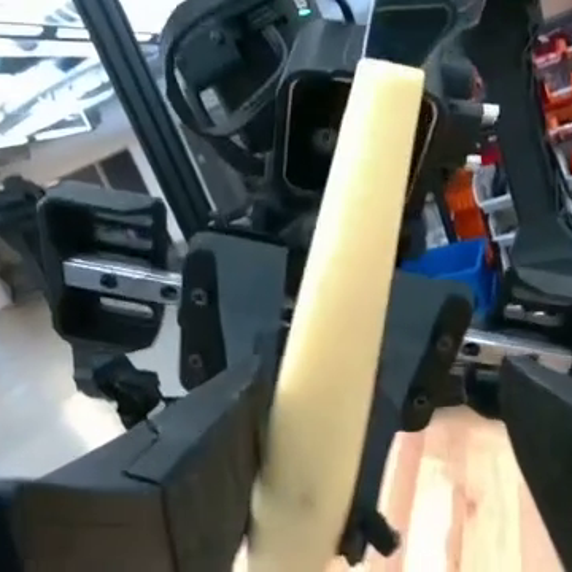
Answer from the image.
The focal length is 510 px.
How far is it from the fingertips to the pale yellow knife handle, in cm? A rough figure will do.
2 cm.

